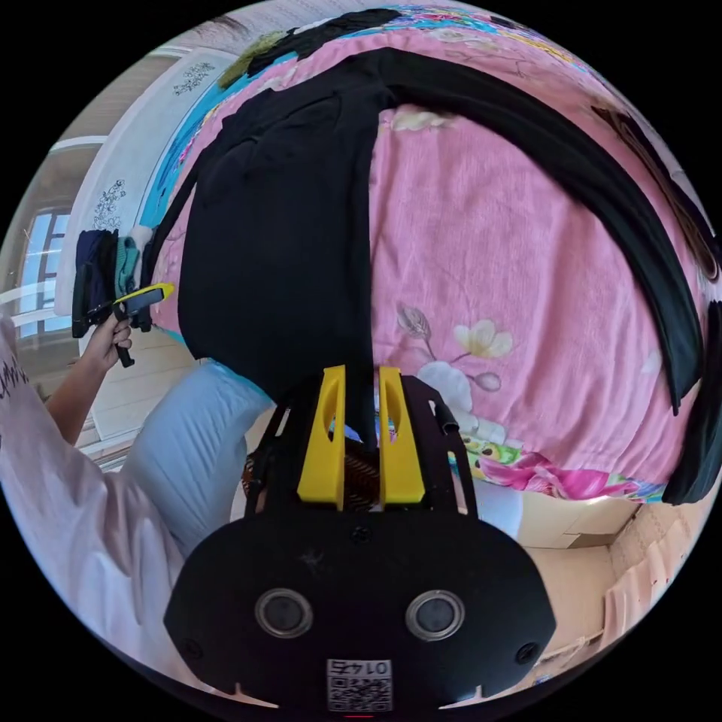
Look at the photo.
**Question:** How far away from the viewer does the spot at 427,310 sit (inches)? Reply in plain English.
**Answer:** The spot at 427,310 sits 6.3 in from the camera.

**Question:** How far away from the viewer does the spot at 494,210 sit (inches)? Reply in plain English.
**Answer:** The spot at 494,210 sits 4.7 in from the camera.

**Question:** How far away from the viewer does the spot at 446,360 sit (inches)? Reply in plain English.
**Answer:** The spot at 446,360 sits 6.4 in from the camera.

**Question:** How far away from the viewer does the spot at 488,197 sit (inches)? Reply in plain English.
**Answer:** The spot at 488,197 sits 4.7 in from the camera.

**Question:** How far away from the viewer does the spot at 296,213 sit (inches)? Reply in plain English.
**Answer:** The spot at 296,213 sits 7.4 in from the camera.

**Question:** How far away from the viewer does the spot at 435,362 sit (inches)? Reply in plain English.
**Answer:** The spot at 435,362 sits 6.5 in from the camera.

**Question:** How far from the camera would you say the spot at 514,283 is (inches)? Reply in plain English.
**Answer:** The distance from the camera to the spot at 514,283 is 5.0 in.

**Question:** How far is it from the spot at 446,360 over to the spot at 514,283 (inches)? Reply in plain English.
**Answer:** The Euclidean distance from the spot at 446,360 to the spot at 514,283 measures 3.2 in.

